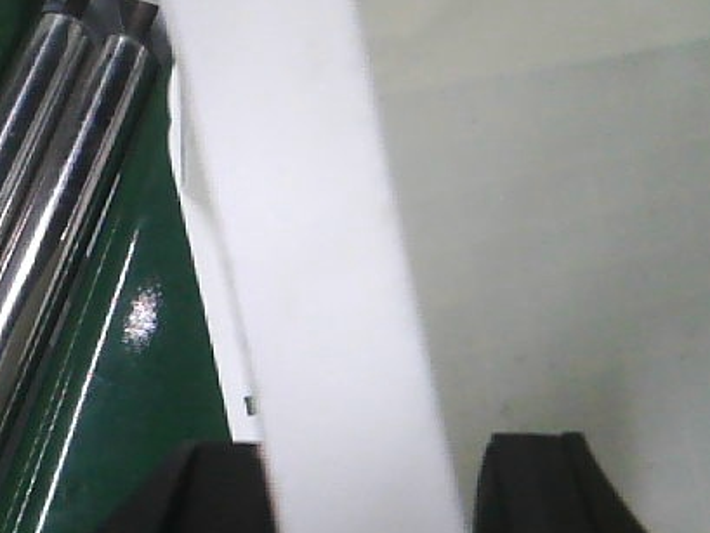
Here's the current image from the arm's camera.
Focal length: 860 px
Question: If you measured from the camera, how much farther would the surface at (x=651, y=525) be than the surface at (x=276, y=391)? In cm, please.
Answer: roughly 22.6cm

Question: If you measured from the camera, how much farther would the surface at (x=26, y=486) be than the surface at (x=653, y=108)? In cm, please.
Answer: roughly 8.2cm

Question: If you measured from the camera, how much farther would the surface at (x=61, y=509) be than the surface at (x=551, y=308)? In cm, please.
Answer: roughly 9.7cm

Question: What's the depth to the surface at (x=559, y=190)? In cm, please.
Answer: roughly 31.2cm

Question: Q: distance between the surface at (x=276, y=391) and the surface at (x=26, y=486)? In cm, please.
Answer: roughly 36.1cm

